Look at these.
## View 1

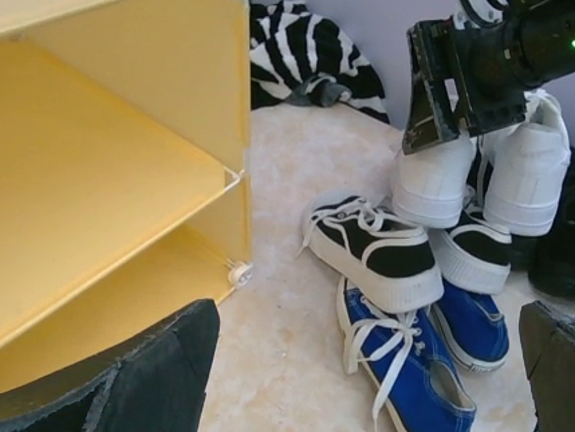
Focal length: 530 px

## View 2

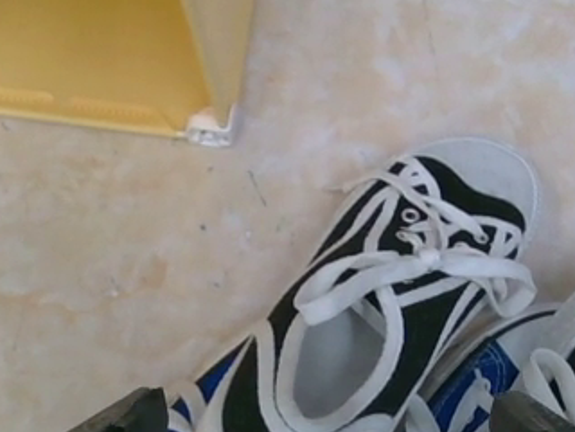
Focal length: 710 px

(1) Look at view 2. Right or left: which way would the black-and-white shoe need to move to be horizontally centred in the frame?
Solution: left
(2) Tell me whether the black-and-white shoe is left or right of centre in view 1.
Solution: right
